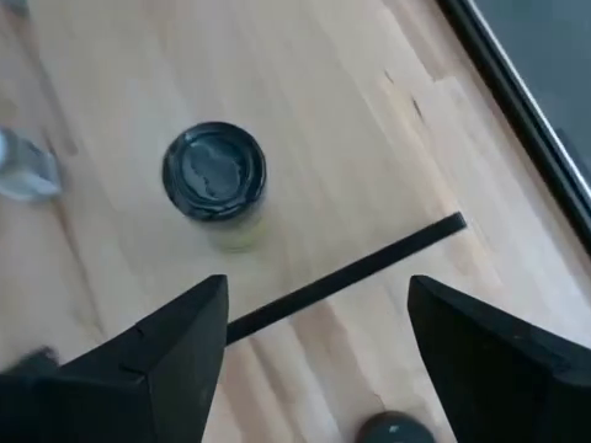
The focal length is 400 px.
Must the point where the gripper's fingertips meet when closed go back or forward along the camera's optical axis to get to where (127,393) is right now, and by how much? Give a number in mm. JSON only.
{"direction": "back", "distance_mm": 59}

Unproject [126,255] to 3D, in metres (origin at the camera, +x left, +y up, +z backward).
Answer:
(0.174, -0.035, -0.403)

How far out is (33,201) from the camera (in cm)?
40.7

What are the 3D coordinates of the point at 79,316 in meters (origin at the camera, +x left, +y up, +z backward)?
(0.216, -0.095, -0.388)

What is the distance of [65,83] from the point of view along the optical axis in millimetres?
436

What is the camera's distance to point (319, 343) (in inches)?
15.67

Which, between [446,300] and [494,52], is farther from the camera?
[494,52]

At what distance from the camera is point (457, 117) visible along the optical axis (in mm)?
456

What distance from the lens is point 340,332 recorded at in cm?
40.2

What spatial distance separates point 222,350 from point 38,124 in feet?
1.453

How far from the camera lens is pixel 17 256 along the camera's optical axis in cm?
39.5

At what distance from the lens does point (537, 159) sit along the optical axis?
449 mm

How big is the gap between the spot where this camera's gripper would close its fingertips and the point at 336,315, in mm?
307

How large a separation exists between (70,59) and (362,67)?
0.333 m

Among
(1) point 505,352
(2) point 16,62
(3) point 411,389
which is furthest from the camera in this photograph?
(2) point 16,62

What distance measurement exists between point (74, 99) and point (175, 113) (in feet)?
0.375

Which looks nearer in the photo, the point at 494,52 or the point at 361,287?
the point at 361,287

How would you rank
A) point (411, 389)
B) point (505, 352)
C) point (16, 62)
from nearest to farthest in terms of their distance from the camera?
point (505, 352)
point (411, 389)
point (16, 62)

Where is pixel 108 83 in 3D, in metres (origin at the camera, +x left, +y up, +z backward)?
(0.210, 0.155, -0.439)

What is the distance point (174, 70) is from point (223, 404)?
36.1 cm

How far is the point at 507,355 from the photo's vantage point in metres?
0.067

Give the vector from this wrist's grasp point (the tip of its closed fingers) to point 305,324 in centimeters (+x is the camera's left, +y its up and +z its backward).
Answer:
(-0.3, -8.4, -29.2)

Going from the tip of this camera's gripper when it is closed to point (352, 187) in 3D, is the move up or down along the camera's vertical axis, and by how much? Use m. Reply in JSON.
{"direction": "up", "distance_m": 0.055}

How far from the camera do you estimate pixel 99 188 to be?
414mm

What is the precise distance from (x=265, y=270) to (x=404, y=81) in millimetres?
267

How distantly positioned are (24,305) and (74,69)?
26.3 cm
